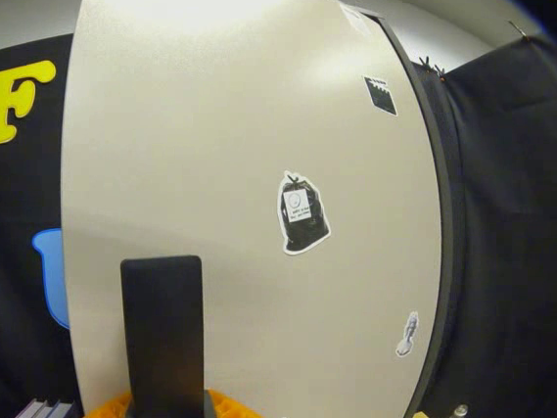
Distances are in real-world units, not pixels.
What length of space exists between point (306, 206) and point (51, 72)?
90.9cm

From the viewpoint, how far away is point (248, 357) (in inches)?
5.30

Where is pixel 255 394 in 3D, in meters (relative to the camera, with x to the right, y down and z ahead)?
(-0.005, 0.104, 0.135)

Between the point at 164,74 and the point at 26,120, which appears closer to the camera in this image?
the point at 164,74

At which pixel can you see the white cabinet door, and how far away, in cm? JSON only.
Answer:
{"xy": [226, 187], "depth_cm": 13.8}

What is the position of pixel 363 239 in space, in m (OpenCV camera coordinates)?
(0.047, 0.017, 0.170)

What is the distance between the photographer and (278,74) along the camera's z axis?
0.156m

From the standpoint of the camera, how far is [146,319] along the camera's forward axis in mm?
93

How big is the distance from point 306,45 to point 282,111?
0.196 feet

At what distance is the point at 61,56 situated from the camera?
680 millimetres

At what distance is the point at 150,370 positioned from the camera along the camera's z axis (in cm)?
9.1

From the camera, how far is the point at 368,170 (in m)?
0.175

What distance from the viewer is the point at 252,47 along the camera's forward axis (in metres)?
0.152

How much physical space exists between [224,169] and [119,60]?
0.257 ft

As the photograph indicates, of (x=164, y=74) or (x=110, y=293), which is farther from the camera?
(x=164, y=74)

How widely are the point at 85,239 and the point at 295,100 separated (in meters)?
0.126

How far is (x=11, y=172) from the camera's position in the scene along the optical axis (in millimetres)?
614

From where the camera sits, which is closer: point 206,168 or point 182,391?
point 182,391
